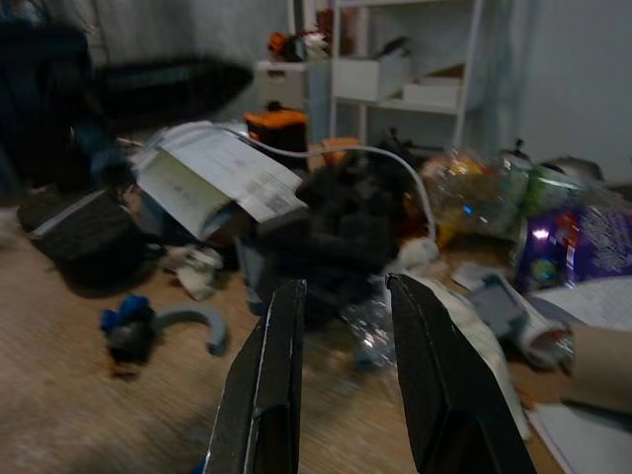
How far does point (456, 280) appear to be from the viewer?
0.322 meters

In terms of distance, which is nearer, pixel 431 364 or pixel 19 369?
pixel 431 364

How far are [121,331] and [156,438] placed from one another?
0.080 m

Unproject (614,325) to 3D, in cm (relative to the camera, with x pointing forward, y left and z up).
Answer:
(22.1, -16.7, -5.8)

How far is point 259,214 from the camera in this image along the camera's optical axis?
31.7 cm

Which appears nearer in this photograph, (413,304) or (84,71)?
(413,304)

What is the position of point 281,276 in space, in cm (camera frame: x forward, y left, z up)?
(25.5, 2.1, -3.4)

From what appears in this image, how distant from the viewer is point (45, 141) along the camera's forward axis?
14.9 cm

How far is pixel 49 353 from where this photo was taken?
0.273 metres

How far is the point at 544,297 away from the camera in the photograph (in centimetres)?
26.0

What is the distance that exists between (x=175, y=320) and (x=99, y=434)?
0.091 m

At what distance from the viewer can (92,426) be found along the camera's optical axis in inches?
8.61

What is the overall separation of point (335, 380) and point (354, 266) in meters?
0.077

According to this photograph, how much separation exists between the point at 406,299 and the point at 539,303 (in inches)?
8.28

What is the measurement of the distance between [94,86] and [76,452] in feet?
0.602

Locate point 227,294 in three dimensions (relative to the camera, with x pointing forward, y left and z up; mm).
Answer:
(322, 71, -58)

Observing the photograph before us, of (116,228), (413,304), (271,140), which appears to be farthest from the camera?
(271,140)

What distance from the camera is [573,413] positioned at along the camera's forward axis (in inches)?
7.77

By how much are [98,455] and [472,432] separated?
0.214m

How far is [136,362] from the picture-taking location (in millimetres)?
257

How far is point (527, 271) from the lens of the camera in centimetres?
27.4

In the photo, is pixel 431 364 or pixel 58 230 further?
pixel 58 230

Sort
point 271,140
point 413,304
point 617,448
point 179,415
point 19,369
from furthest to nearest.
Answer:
1. point 271,140
2. point 19,369
3. point 179,415
4. point 617,448
5. point 413,304
